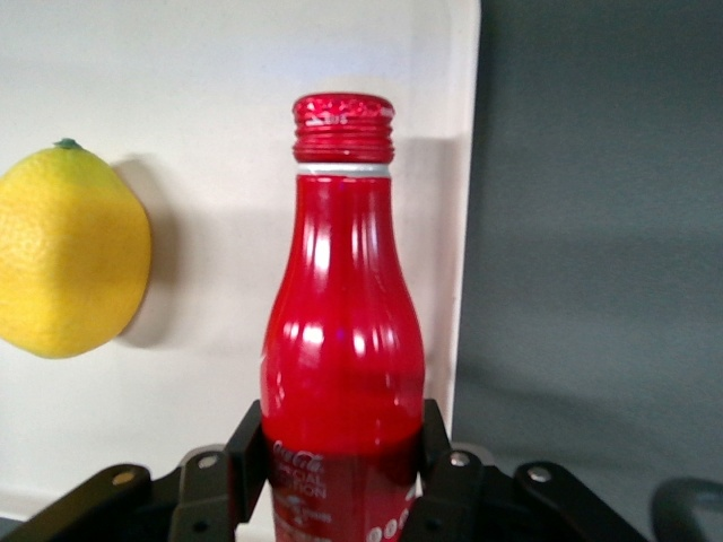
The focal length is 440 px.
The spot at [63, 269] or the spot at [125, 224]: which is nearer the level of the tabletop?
the spot at [125, 224]

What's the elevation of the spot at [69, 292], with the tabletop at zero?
0.057 m

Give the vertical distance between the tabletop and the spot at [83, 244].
0.053 m

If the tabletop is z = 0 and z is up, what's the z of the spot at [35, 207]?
0.060 m

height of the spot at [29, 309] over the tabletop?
0.063 m

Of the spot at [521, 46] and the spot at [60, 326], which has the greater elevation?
the spot at [60, 326]

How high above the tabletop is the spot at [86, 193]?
0.049 m

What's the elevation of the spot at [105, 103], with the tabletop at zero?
0.000 m

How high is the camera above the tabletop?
0.185 m

